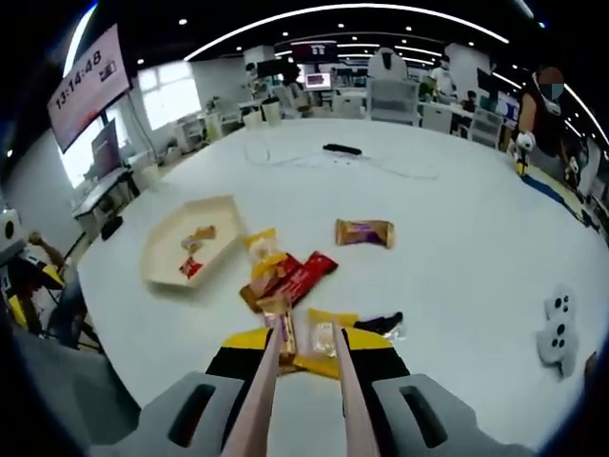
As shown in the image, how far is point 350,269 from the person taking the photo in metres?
0.243

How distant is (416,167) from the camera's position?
435mm

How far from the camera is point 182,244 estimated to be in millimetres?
300

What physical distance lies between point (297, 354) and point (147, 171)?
0.725 meters

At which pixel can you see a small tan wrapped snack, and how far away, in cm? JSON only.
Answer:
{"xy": [288, 336], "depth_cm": 17.2}

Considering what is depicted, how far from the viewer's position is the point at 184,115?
3624 millimetres

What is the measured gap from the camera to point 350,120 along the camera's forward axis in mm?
854

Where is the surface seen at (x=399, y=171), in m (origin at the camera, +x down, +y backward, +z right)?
(-0.149, -0.417, 0.213)

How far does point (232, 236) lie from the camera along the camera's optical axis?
0.303 meters

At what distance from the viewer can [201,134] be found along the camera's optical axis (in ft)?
11.473

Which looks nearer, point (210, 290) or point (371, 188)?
point (210, 290)

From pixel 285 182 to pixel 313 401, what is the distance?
0.394 metres

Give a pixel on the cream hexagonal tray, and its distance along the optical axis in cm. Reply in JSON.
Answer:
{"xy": [214, 211], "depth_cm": 35.8}

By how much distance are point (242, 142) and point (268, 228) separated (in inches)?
24.23

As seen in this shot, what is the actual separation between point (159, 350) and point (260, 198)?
32.2 centimetres

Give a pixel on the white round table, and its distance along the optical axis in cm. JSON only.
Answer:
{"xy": [447, 248], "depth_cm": 24.5}

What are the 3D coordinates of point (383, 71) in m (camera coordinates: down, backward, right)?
(-1.721, -1.476, 0.791)

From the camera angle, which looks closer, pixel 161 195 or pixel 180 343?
pixel 180 343

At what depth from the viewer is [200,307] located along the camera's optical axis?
0.220m

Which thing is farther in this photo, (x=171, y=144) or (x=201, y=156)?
(x=171, y=144)
